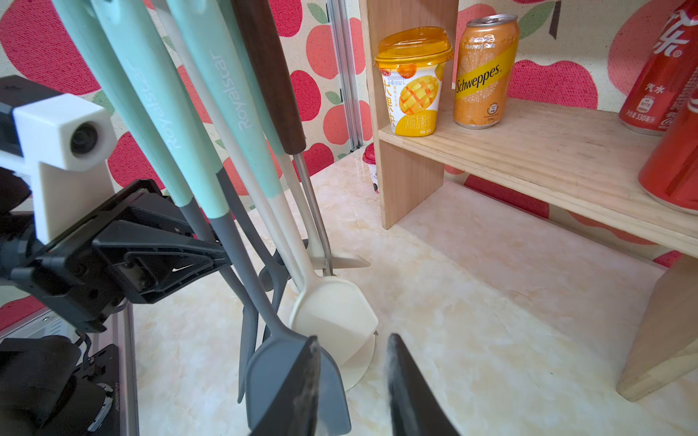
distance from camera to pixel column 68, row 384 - 0.308 m
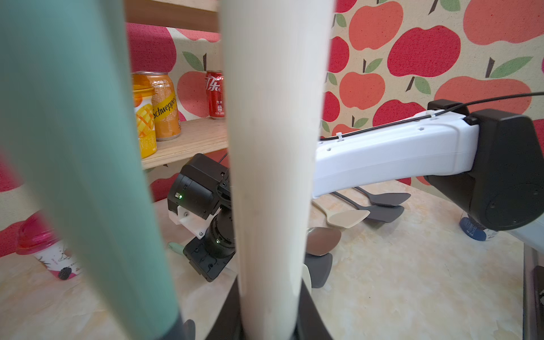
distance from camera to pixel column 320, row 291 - 0.347 m
